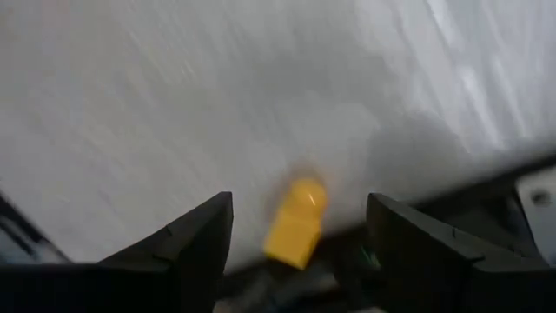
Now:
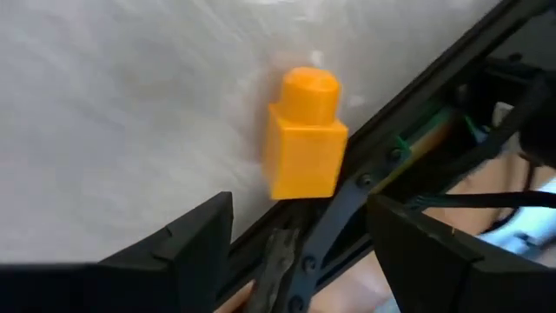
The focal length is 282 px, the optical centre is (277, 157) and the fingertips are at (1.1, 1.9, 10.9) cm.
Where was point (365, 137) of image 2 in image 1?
[340, 240]
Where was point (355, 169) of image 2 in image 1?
[326, 257]
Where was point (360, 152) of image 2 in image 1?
[332, 248]
